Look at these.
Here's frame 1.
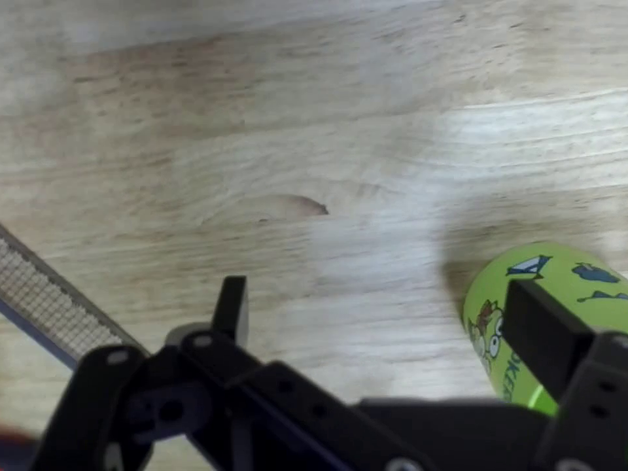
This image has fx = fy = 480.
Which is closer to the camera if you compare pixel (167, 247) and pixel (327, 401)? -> Pixel (327, 401)
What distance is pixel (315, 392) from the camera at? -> Approx. 91 mm
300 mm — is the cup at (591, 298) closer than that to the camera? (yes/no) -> Yes
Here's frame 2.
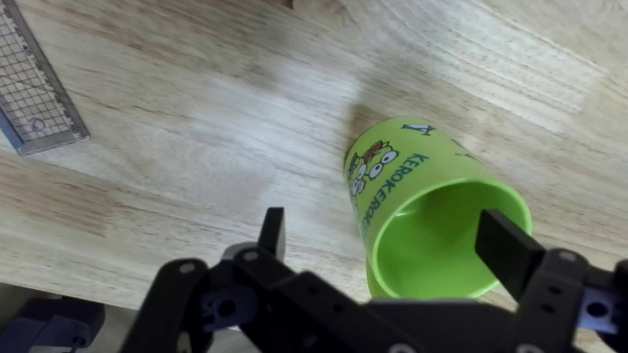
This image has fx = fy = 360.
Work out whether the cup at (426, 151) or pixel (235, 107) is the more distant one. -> Pixel (235, 107)
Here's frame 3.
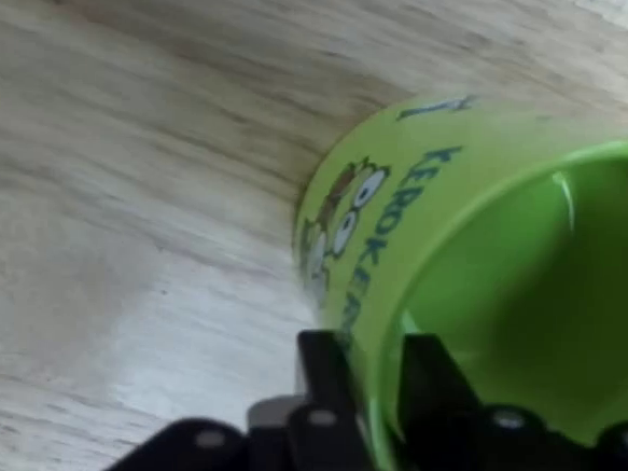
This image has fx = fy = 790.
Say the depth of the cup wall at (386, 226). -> Approx. 156 mm
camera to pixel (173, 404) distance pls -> Approx. 235 mm
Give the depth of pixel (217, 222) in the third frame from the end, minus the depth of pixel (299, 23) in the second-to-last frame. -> 57 mm
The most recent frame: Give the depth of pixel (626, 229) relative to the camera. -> Approx. 211 mm
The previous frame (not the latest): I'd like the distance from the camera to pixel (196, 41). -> Approx. 218 mm
